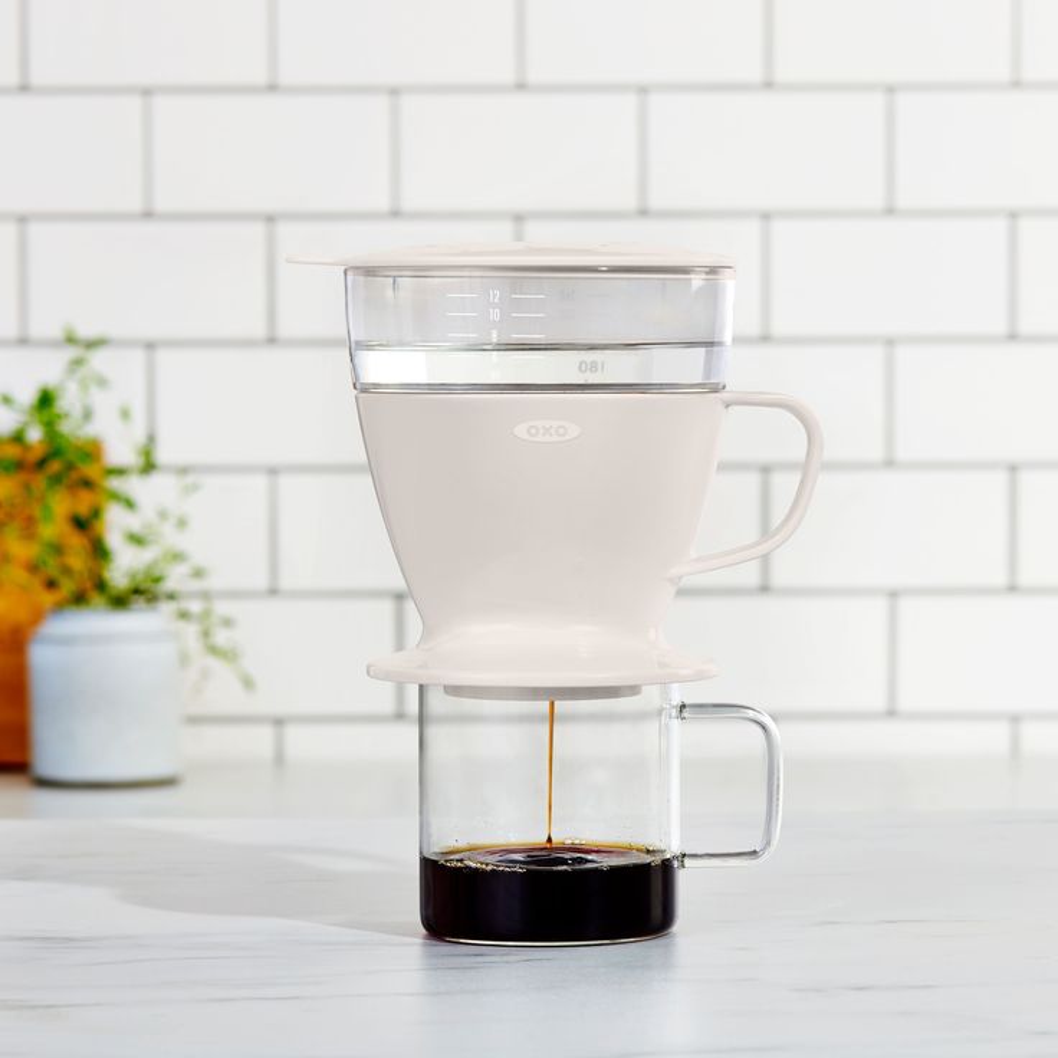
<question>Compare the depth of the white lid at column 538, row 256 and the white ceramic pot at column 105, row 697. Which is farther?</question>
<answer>The farther one is the white ceramic pot.</answer>
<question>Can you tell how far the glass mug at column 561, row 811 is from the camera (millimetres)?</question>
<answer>I'd say 898mm.</answer>
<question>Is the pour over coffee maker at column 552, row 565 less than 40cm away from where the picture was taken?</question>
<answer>No.</answer>
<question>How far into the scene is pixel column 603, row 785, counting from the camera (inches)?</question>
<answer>That's 35.4in.</answer>
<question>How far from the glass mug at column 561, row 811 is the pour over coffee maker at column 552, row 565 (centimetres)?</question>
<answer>Looks like 8.3cm.</answer>
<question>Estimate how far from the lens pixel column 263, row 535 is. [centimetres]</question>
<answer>Close to 156.1cm.</answer>
